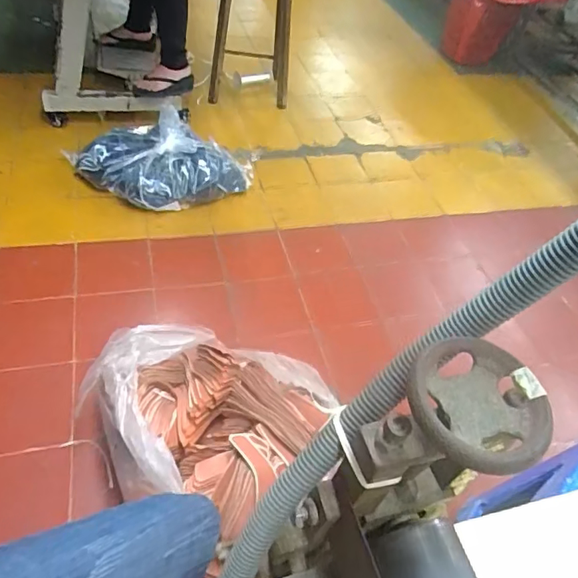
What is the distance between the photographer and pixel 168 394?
1.040 metres

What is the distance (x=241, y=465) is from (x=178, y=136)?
989mm

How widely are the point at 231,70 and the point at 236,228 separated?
788mm

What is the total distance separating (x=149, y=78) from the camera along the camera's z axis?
5.155ft

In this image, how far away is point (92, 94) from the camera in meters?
1.561

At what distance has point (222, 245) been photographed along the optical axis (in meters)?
1.423

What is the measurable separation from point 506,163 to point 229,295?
1221mm

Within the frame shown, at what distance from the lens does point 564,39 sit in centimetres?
219.2

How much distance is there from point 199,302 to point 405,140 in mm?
1027

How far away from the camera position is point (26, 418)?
1128mm

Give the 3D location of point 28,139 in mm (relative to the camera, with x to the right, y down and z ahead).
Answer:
(-828, -477, 1538)

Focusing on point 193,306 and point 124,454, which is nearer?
point 124,454

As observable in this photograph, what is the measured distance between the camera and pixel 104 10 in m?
1.808

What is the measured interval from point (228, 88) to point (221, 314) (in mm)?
908

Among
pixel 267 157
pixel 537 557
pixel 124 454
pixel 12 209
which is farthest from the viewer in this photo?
pixel 267 157

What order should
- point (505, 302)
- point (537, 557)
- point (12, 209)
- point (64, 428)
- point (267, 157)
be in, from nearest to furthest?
point (505, 302) < point (537, 557) < point (64, 428) < point (12, 209) < point (267, 157)

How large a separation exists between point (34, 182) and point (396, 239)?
1.106m

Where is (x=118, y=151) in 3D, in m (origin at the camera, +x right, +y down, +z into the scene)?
(-0.497, -0.401, 1.417)

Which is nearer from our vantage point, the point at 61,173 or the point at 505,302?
the point at 505,302

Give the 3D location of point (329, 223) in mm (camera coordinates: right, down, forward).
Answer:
(124, -202, 1539)

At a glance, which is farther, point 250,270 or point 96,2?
point 96,2

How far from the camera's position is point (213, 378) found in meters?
0.983

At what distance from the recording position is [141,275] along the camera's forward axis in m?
1.328
